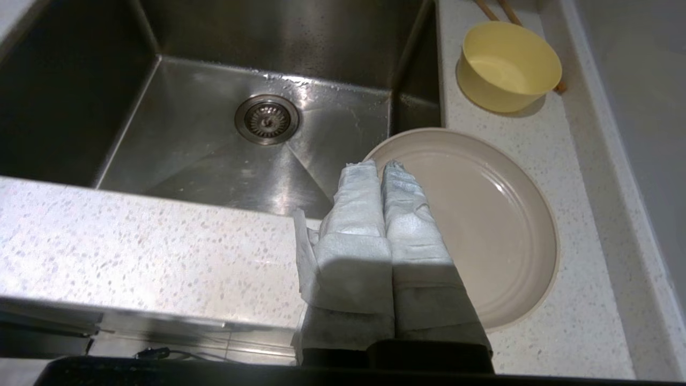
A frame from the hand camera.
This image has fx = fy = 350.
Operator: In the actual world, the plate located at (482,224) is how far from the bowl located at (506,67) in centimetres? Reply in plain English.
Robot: Going straight from the plate located at (482,224) to the bowl located at (506,67) covers 23.3cm.
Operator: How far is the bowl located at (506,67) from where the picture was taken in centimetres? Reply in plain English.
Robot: The bowl located at (506,67) is at a depth of 44.6cm.
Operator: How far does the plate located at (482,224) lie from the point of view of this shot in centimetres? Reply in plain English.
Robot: Looking through the camera, the plate located at (482,224) is about 34.3cm away.
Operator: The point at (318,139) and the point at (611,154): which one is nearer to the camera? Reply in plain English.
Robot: Looking at the point at (318,139) and the point at (611,154), what sits nearer the lens is the point at (611,154).
